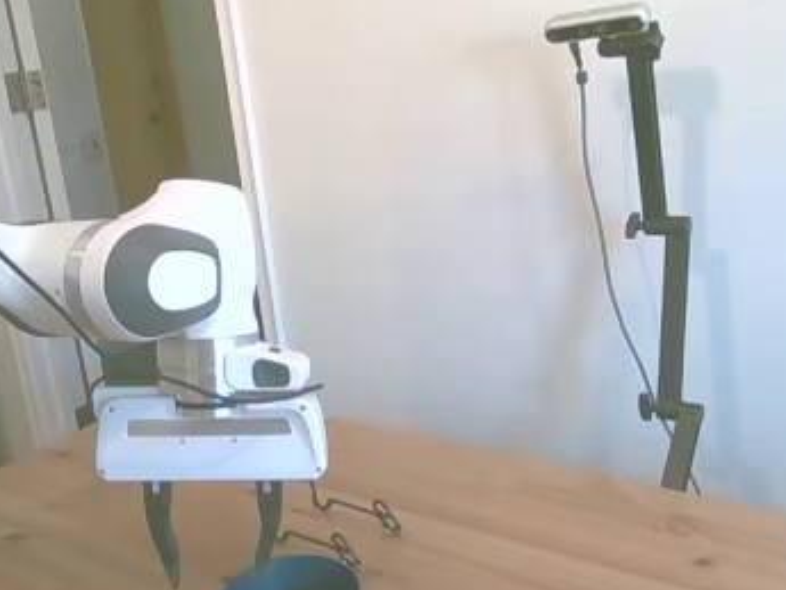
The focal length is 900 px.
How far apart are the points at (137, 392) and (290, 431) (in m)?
0.135
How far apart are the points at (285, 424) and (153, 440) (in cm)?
11.4
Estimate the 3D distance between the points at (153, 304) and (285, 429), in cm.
17.4
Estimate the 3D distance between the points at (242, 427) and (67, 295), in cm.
18.9
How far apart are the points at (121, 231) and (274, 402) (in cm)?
19.3
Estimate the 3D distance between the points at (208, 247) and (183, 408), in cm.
14.6
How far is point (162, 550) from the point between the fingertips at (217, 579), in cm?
5.5
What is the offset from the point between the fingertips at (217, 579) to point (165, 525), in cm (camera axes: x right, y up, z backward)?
-4.4, 5.0, 1.0
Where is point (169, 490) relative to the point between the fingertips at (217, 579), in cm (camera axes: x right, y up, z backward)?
-4.0, 8.0, 1.2
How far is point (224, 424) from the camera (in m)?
0.760
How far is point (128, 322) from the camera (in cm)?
65.5
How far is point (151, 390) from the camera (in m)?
0.772
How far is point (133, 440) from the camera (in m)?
0.766
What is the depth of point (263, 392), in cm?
74.5
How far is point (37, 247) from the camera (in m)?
0.705
